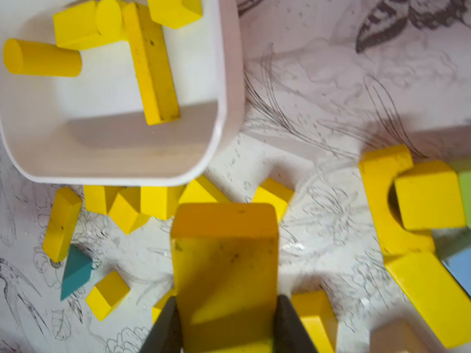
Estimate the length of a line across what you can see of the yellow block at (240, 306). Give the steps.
True size: about 3.0 cm
Endpoints: (177, 306), (275, 306)
Apparent size = 275 - 177 = 98 px
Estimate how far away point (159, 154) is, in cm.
26.4
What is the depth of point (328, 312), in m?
0.220
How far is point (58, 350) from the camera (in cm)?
42.1
